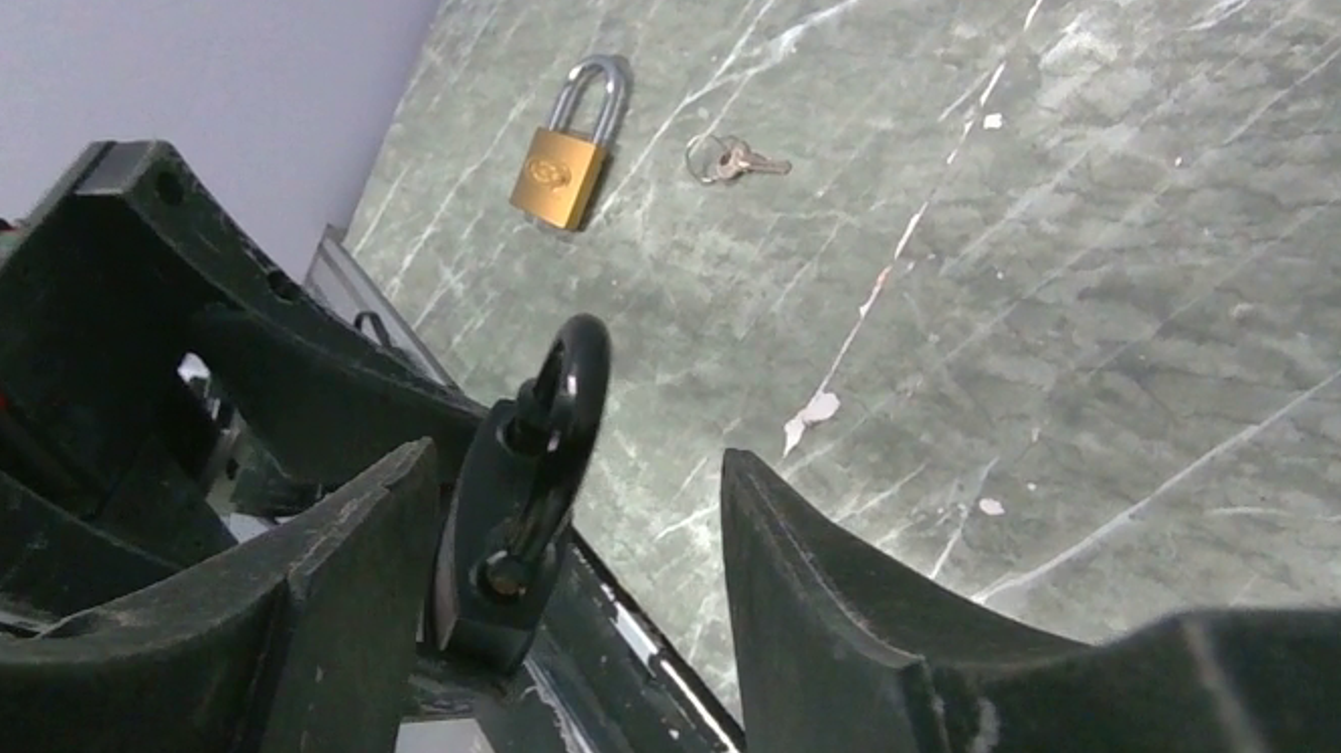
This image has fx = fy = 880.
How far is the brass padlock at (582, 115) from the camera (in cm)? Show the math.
Real size ≈ 10.3 cm
Endpoints: (542, 219), (606, 55)
Size in the image = √((606 − 542)² + (219 − 55)²) = 176 px
Depth = focal length × real size ÷ size in the image = 880 × 10.3 ÷ 176 = 51.5 cm
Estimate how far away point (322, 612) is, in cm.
9.1
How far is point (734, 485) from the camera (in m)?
0.13
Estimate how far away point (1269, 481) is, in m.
0.24
